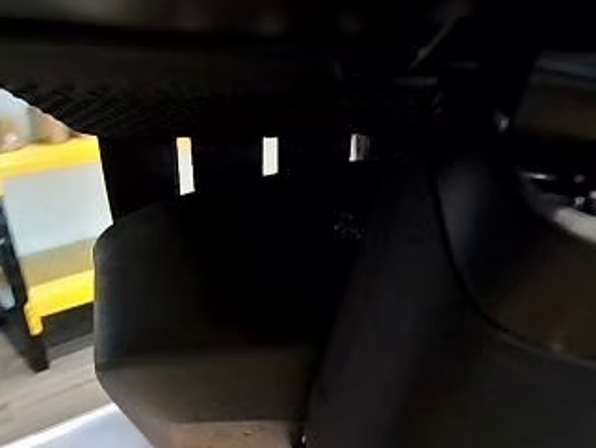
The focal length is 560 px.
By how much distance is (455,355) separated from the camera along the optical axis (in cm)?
6.0

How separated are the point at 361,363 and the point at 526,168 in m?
0.031

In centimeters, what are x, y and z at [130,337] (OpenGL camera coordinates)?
(-2.7, -1.8, -8.8)

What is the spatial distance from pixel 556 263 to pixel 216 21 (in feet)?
0.134

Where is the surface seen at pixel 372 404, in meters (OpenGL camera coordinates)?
(0.009, -0.023, -0.070)

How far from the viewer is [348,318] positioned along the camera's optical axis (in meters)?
0.075

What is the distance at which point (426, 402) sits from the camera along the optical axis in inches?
2.51

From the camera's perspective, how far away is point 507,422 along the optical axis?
6.2cm

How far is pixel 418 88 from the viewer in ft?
0.215

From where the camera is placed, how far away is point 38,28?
5.8 cm

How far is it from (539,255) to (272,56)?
0.110 ft

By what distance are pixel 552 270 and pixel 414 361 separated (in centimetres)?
1.8

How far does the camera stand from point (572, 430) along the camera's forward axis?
0.061m

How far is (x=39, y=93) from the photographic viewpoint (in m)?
0.068

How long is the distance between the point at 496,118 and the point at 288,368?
46 millimetres

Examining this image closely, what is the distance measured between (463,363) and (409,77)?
0.032 meters

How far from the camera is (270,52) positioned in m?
0.060

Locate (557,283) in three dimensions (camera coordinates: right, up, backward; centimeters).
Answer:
(2.5, -0.6, -5.5)
